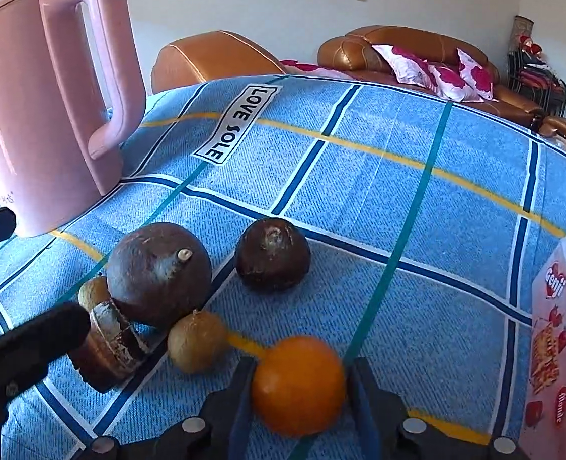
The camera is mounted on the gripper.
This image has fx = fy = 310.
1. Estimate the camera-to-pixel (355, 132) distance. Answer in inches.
8.7 inches
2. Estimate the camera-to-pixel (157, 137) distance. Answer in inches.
11.2 inches
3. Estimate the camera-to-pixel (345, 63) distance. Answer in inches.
76.0 inches
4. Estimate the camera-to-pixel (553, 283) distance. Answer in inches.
4.6 inches
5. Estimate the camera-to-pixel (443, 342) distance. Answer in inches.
4.9 inches
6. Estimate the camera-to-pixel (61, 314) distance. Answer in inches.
2.9 inches
